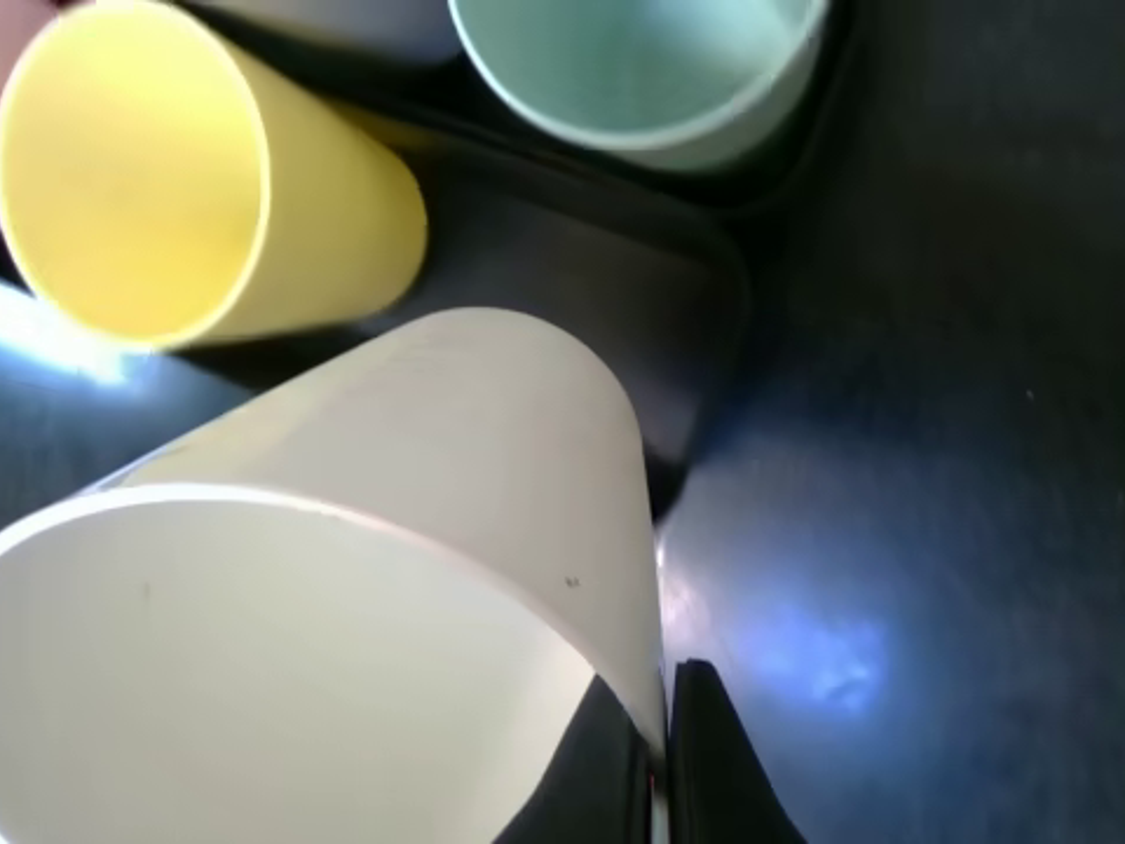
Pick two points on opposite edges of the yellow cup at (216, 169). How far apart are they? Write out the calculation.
Real size ≈ 6.8 cm
Edge pixels: (105, 337), (279, 76)
Size in the image = √((279 - 105)² + (337 - 76)²) = 314 px
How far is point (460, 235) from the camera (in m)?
0.231
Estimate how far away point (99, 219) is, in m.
0.180
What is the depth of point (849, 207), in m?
0.207
